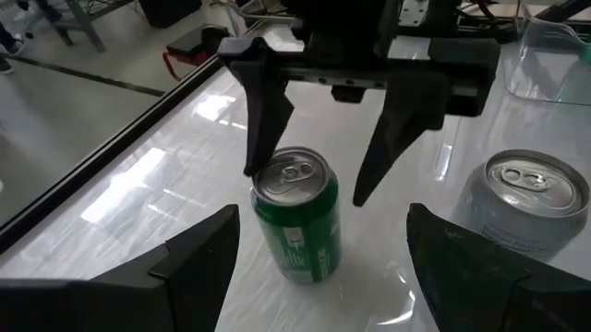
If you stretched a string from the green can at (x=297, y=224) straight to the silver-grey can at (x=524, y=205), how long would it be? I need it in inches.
Close to 5.3 inches.
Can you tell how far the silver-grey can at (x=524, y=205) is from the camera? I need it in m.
I'd say 0.172 metres.
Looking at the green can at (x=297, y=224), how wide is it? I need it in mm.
Just about 58 millimetres.
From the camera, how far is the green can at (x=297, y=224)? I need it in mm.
That's 199 millimetres.
